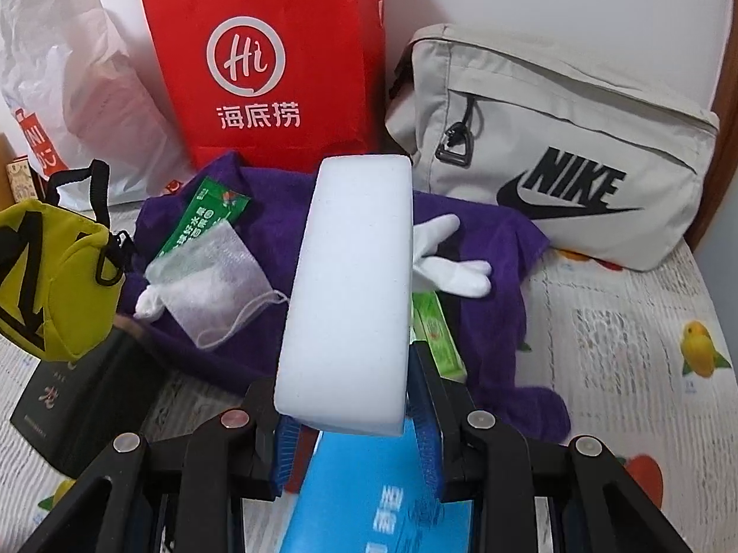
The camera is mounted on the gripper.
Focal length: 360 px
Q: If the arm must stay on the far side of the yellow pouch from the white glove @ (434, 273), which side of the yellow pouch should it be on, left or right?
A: left
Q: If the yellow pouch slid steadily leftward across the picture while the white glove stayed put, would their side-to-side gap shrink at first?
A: no
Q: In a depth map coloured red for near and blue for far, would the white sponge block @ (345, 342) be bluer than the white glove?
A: no
